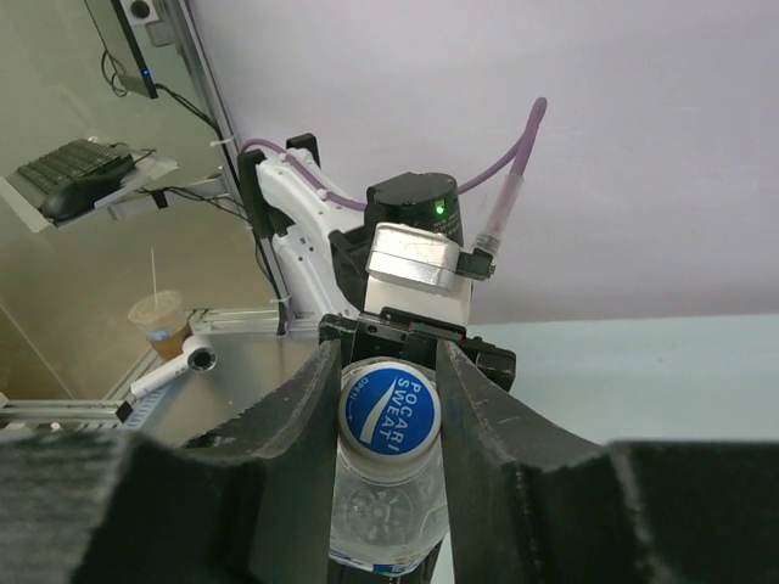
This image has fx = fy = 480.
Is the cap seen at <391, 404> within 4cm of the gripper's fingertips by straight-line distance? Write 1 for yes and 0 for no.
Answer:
1
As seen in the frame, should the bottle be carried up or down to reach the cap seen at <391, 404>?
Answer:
up
